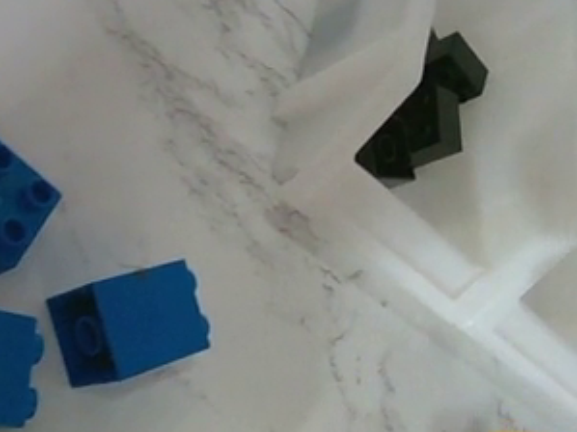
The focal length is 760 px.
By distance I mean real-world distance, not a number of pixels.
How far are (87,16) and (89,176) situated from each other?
6.4 centimetres

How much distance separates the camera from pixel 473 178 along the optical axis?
1.297 feet

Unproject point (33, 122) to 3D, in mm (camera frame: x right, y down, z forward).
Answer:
(-89, -33, 261)

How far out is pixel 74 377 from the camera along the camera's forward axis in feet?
0.80

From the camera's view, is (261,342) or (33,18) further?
(261,342)

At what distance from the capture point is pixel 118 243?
273 mm

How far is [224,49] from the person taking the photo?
1.108ft

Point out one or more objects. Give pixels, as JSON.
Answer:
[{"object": "clear tray", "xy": [504, 274]}]

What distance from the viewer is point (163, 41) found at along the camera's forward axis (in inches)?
12.34

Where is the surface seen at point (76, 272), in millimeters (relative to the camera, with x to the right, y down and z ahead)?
(-74, 20, 257)

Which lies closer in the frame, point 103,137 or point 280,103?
point 103,137

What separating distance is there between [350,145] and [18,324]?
0.486 ft

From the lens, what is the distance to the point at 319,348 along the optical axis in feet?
1.10

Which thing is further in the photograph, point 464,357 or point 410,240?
point 464,357

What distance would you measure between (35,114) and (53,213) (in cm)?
3.6

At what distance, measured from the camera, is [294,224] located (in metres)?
0.34

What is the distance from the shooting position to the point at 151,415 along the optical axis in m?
0.26

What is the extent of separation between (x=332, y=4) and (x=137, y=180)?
15.1 centimetres
